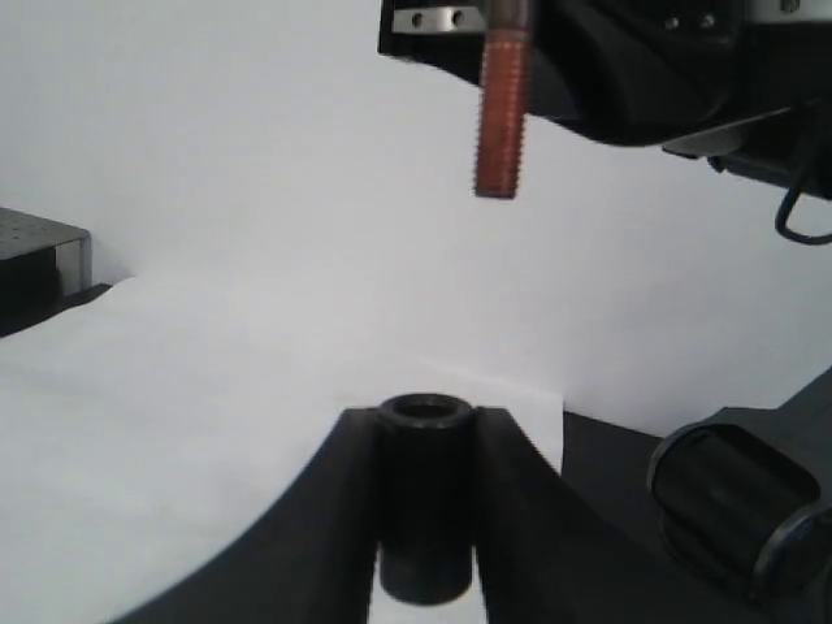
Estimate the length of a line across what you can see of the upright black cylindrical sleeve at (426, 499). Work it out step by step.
Physical span ≈ 1.5 cm
Endpoints: (381, 499), (473, 499)
Apparent span = 473 − 381 = 92 px
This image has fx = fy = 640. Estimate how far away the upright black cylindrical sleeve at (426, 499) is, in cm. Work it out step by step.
Depth = focal length × physical span ÷ apparent span = 640 × 1.5 ÷ 92 = 10.4 cm
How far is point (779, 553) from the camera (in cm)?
34.7
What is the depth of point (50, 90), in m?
0.790
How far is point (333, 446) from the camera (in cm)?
9.9
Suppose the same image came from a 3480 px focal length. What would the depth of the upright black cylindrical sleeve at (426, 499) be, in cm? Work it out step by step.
Depth = focal length × physical span ÷ apparent span = 3480 × 1.5 ÷ 92 = 56.7 cm
